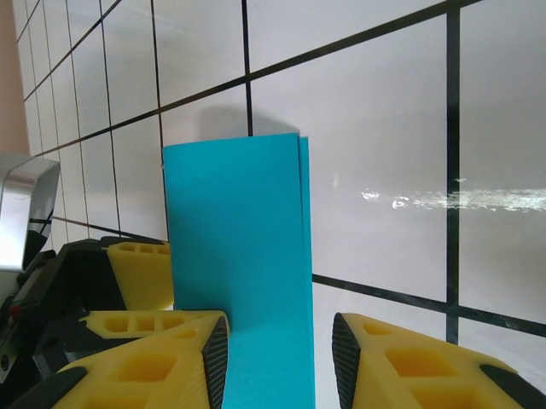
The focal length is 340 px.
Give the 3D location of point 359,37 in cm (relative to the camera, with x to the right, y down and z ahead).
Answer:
(3.4, -6.6, 12.9)

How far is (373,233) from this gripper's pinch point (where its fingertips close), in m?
0.061

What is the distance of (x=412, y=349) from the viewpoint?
6.9cm

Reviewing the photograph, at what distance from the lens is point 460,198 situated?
0.110 meters

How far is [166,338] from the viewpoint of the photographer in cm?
7.5

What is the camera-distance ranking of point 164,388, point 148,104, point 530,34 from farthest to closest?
1. point 148,104
2. point 530,34
3. point 164,388

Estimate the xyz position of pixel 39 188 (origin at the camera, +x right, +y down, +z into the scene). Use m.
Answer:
(-0.100, -0.008, 0.143)

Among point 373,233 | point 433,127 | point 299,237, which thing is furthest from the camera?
point 299,237

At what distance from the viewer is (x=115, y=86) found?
0.299 m

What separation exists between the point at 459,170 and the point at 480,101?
22mm

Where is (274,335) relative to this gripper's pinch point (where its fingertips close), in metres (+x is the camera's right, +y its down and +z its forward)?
(-0.001, 0.032, 0.082)

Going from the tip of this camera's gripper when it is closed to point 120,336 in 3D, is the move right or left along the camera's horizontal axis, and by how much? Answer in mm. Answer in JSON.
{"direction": "left", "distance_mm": 64}

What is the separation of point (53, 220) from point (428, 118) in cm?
57.0

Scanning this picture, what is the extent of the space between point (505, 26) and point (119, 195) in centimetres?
30.8

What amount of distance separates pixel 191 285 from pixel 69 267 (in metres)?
0.074

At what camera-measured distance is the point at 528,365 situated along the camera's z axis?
0.332 ft

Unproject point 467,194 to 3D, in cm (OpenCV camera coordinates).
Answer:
(6.3, -0.4, 10.9)

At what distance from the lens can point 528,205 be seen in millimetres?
97

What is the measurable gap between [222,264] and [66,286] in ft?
0.286

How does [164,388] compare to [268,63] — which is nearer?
[164,388]

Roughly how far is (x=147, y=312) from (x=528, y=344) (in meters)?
0.146

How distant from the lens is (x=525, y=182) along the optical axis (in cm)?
9.7

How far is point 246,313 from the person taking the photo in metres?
0.177

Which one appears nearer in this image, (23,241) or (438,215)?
(438,215)

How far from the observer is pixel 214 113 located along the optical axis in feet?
0.655

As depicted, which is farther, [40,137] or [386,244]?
[40,137]

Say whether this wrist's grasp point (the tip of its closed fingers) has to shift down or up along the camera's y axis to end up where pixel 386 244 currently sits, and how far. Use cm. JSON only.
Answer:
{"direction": "up", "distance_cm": 2.0}
